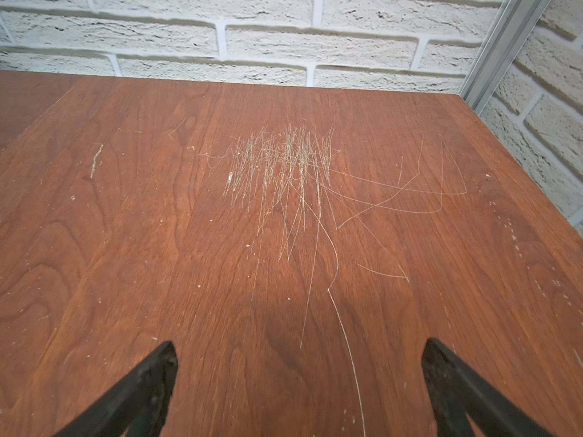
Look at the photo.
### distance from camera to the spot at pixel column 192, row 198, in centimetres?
23.0 centimetres

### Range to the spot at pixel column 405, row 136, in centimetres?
31.2 centimetres

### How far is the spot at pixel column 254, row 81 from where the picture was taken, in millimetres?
389 millimetres

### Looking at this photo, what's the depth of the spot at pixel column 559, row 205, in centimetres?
28.3 centimetres

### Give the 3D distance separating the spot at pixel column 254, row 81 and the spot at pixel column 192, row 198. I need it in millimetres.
247 millimetres

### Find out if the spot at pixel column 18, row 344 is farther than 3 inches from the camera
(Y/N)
Y

